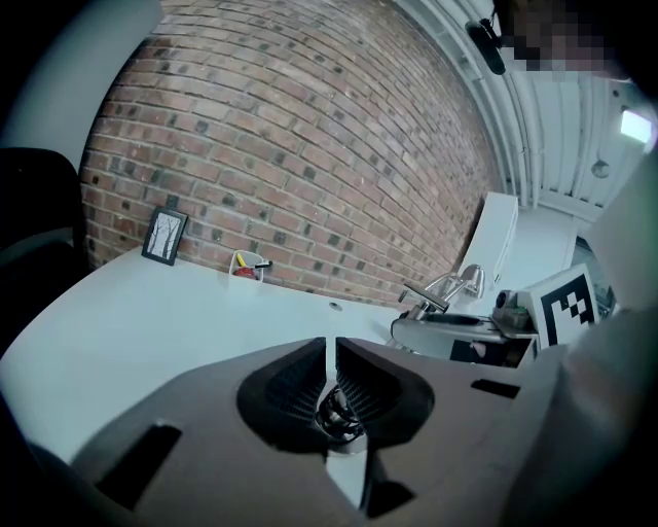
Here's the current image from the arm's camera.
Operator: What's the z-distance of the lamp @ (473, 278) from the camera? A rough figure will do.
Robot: approx. 23 cm
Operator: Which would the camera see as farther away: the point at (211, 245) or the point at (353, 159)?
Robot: the point at (353, 159)
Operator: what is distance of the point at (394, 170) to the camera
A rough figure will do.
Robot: approx. 57 cm
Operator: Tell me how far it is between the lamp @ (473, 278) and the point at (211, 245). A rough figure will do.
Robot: approx. 67 cm
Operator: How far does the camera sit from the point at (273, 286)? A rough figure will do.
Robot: approx. 53 cm
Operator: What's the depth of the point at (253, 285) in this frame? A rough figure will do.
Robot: approx. 39 cm
